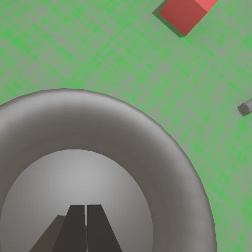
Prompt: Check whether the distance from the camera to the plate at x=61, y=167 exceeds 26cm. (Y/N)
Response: N

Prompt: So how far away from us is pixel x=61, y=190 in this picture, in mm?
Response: The depth is 174mm.

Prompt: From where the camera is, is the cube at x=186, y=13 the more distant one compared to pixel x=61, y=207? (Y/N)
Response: Y

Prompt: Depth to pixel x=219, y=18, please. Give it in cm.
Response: Maybe 30.1cm.

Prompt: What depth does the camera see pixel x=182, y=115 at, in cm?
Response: Depth: 23.7cm.

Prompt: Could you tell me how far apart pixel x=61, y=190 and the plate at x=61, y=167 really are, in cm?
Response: I'd say 1.3cm.

